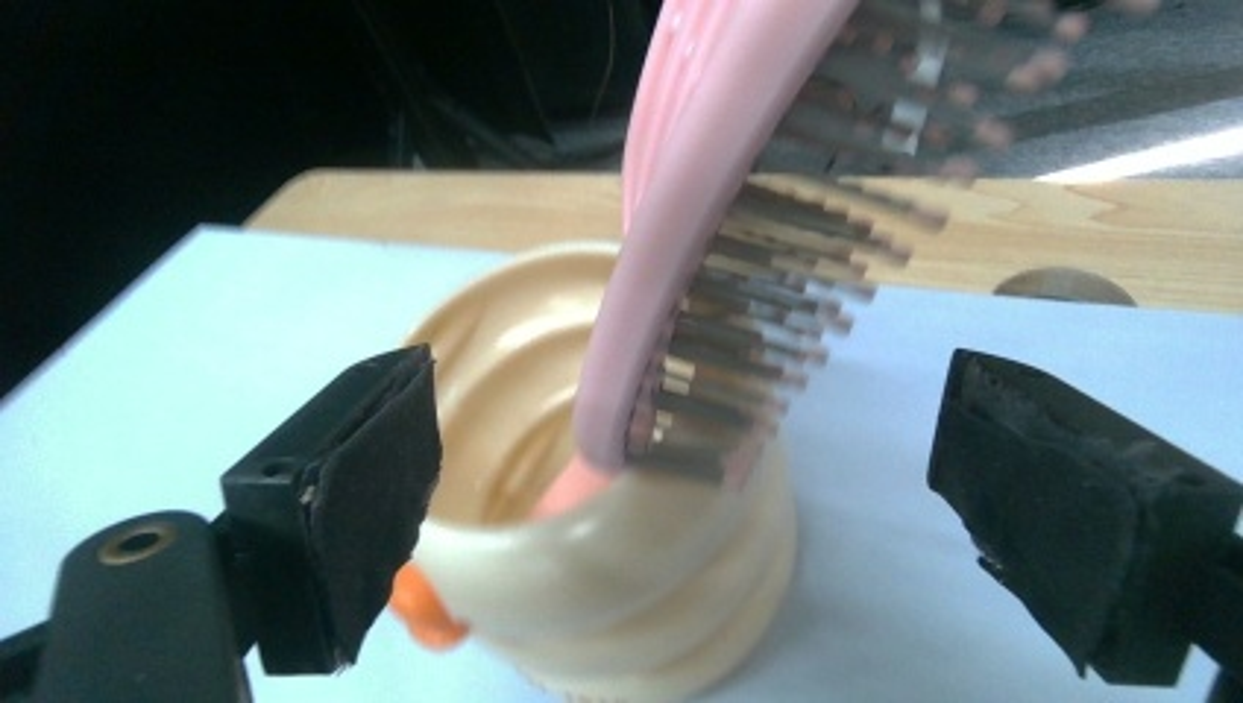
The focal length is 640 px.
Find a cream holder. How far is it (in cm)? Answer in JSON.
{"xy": [614, 584], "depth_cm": 12.5}
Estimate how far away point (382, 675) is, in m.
0.211
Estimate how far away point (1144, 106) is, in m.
1.143
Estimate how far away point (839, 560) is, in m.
0.194
